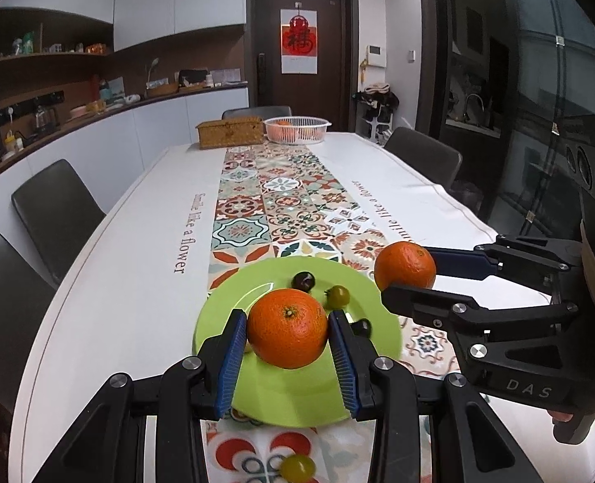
Point x=453, y=68 is at a depth of 185 centimeters.
Between point x=447, y=403 and point x=431, y=110, the one closer to the camera is point x=447, y=403.
Measured from the camera, the farther of point x=241, y=211 and point x=219, y=152 is point x=219, y=152.
As far as I can tell, point x=235, y=154 is 83 centimeters from the camera.
Point x=308, y=406 lies at roughly 19 centimeters from the camera.
Between point x=235, y=154 and point x=308, y=406, the distance is 82 centimeters.
